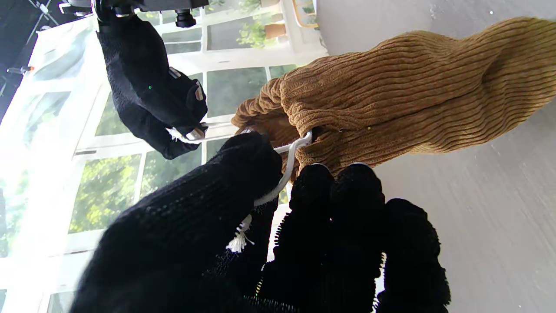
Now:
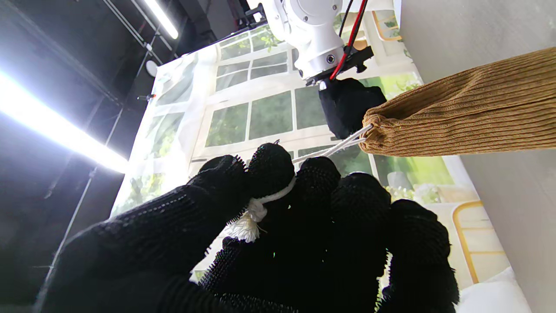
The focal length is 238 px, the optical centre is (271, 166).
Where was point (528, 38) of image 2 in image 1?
[412, 30]
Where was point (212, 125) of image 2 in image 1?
[106, 109]
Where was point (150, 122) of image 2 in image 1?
[23, 102]
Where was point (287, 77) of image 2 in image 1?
[200, 57]
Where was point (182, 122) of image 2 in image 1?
[66, 104]
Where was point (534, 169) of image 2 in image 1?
[415, 165]
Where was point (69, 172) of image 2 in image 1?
out of view
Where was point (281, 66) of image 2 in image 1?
[194, 44]
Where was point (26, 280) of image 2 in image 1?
out of view
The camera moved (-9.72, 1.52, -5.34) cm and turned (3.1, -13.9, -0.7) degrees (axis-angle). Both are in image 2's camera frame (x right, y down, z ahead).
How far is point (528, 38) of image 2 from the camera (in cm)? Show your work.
Same point in image 1: (412, 30)
Lens distortion: too large to triangulate
Depth by eye ~ 32.3 cm
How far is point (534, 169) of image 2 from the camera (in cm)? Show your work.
Same point in image 1: (415, 165)
Lens distortion: too large to triangulate
Depth by eye ~ 35.6 cm
